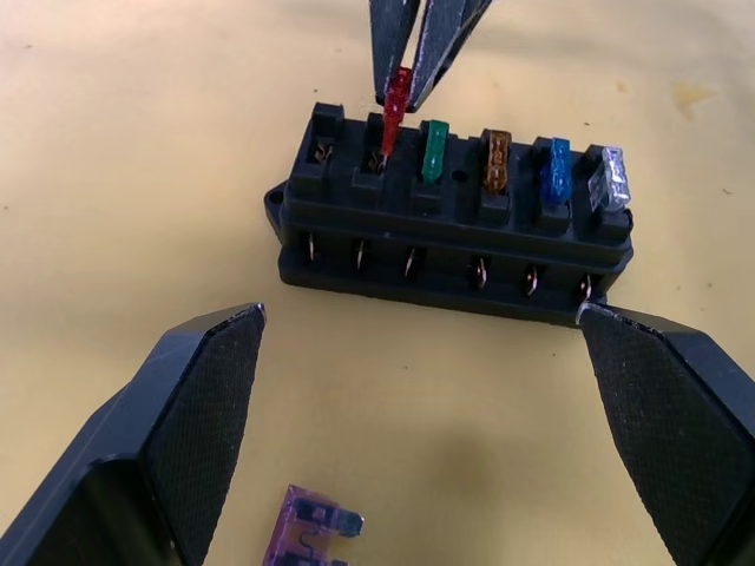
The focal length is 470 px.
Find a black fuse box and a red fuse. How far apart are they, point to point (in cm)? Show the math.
Black fuse box: at (368, 230), depth ≈ 12.4 cm
Red fuse: at (396, 99), depth ≈ 11.3 cm
Offset across the image ≈ 3.2 cm
Depth offset = 12.4 − 11.3 = 1.1 cm
Distance = √(offset across the image² + depth offset²) = √(3.2² + 1.1²) = 3.4 cm
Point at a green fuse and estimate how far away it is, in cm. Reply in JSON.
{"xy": [439, 129], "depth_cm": 12.4}
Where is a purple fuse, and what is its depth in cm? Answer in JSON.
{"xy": [310, 519], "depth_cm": 10.2}
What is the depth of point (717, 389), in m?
0.06
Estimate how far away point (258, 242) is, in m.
0.15
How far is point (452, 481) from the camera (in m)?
0.11
